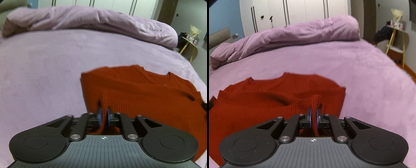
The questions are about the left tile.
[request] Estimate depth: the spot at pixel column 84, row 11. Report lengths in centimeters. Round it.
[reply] 50 centimeters
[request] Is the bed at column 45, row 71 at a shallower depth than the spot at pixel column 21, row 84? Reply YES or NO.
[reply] NO
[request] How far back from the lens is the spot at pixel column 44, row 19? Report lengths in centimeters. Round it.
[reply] 47 centimeters
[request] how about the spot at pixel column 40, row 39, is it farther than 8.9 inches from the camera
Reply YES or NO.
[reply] YES
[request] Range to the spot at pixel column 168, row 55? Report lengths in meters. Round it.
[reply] 0.52 meters
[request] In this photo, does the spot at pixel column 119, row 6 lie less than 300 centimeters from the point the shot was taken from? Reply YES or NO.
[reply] YES
